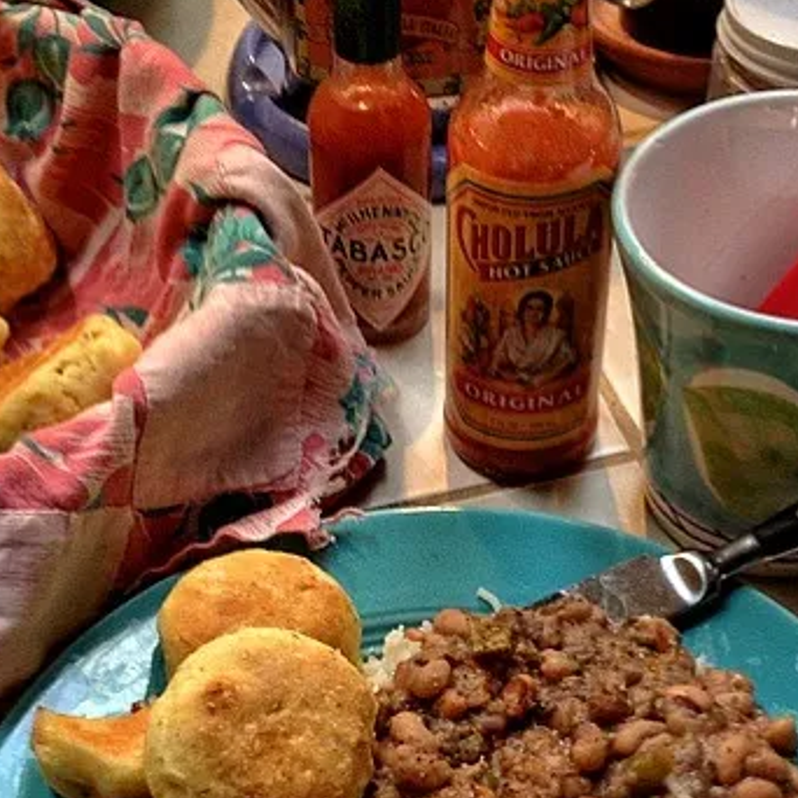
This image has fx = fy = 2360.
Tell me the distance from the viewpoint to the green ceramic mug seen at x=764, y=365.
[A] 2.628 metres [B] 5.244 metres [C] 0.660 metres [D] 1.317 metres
[C]
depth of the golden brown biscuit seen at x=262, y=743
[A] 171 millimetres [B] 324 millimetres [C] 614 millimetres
[C]
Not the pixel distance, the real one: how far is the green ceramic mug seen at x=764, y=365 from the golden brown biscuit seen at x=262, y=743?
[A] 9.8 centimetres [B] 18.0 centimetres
[B]
